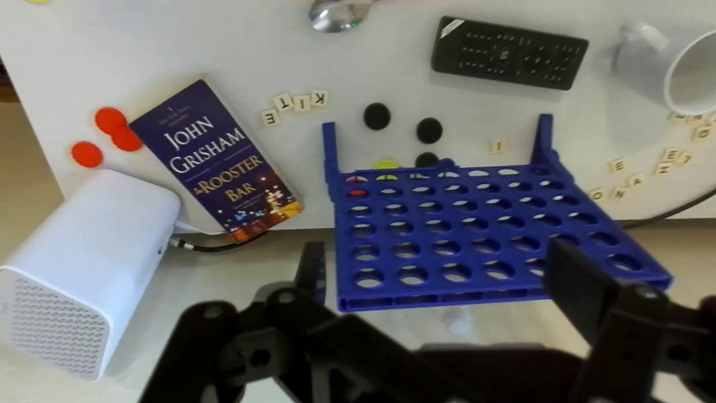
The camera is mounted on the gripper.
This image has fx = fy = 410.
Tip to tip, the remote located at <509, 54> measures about 16.4 centimeters.
